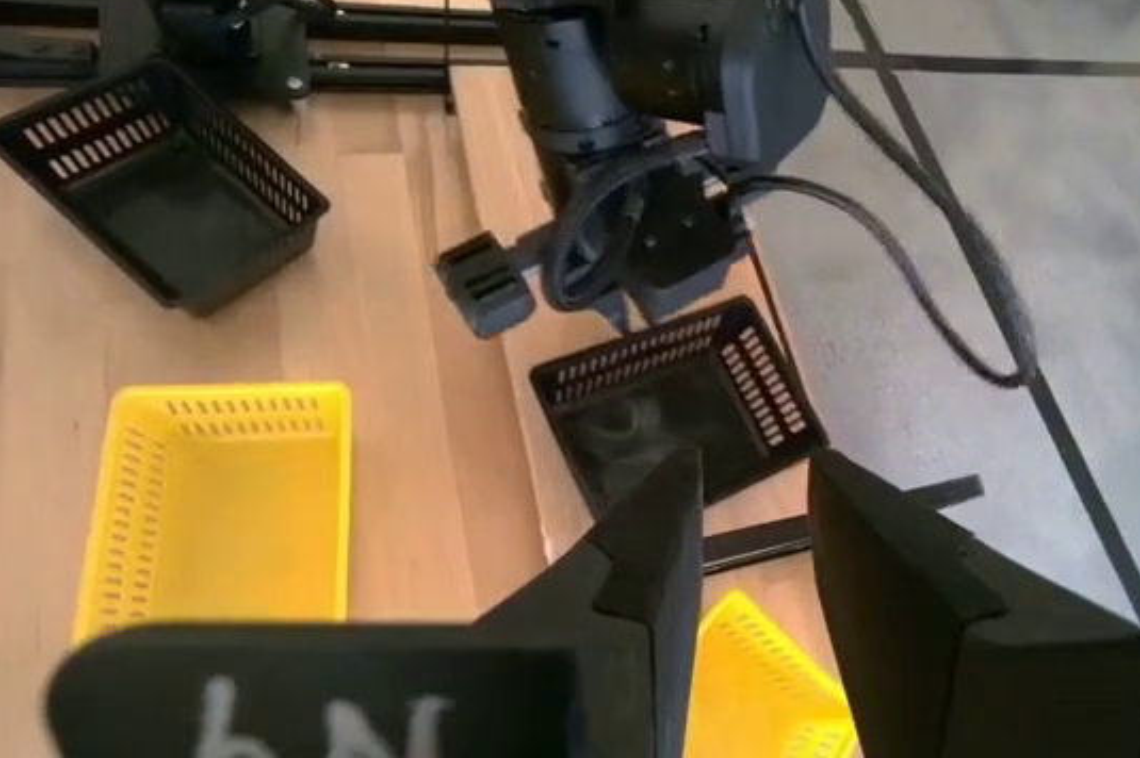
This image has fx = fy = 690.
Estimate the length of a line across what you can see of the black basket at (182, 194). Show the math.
Real span ≈ 15.8 cm
Edges: (70, 91), (267, 273)
Span in the image = √((267 - 70)² + (273 - 91)²) = 268 px
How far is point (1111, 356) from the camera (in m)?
1.92
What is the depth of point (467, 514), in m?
0.44
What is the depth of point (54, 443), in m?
0.39
